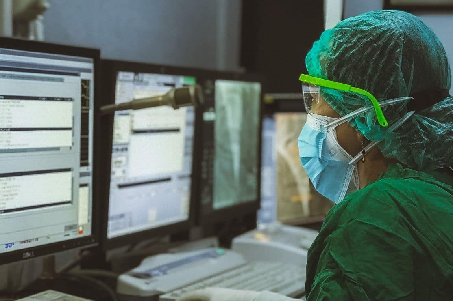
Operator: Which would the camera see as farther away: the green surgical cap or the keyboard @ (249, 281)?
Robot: The keyboard
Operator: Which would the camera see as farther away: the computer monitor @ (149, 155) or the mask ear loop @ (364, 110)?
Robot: The computer monitor
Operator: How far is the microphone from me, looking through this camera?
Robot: Roughly 1.70 m
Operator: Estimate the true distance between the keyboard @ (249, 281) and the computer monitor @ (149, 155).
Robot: Roughly 0.32 m
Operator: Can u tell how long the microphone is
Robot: Roughly 0.18 m
